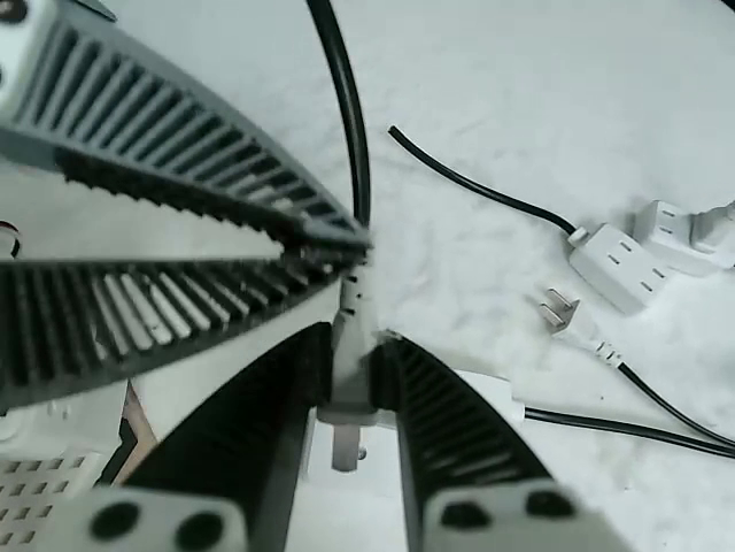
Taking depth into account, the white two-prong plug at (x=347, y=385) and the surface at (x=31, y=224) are 256 millimeters apart.
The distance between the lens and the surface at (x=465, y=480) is 84 millimeters.
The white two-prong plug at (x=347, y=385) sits 121 millimeters from the camera.
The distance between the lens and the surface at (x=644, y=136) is 354 millimeters.
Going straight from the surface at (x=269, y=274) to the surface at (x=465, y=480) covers 48 millimeters.
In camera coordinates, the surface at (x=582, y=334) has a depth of 279 millimeters.
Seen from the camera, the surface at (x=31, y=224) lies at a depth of 289 millimeters.
